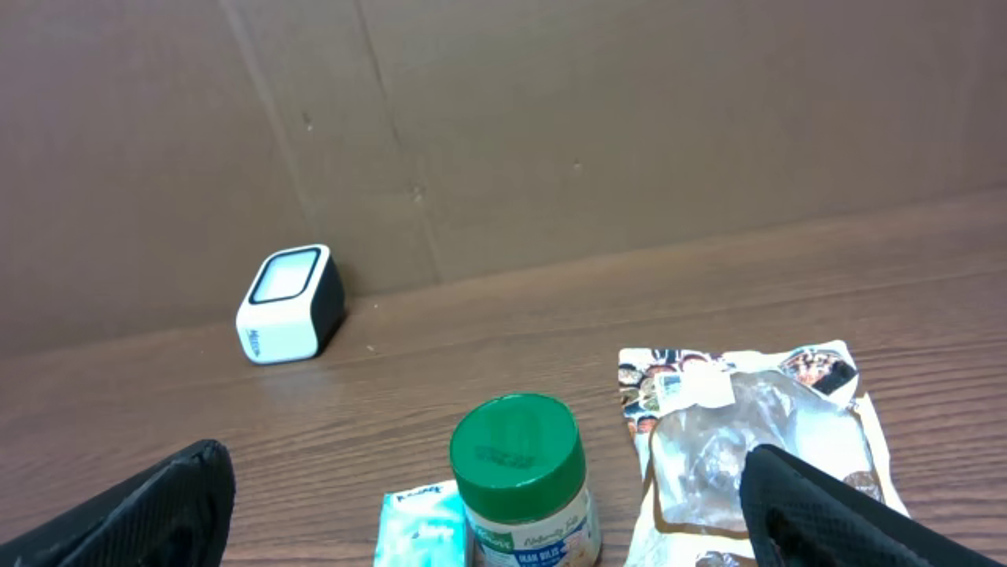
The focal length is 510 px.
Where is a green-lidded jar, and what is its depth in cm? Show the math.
Pixel: (520, 463)
Opposite edges: (462, 497), (586, 473)
Apparent span = √((586 − 462)² + (497 − 473)²) = 126 px
Physical span ≈ 5.9 cm
Distance from the camera = focal length × physical span ÷ apparent span = 510 × 5.9 ÷ 126 = 23.9 cm
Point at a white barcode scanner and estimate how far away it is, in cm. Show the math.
Pixel: (291, 309)
Opposite edges: (239, 313), (343, 296)
Apparent span = √((343 − 239)² + (313 − 296)²) = 105 px
Physical span ≈ 11.3 cm
Distance from the camera = focal length × physical span ÷ apparent span = 510 × 11.3 ÷ 105 = 54.9 cm
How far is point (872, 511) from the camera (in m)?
0.067
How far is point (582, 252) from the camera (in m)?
0.618
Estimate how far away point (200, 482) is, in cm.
8.5
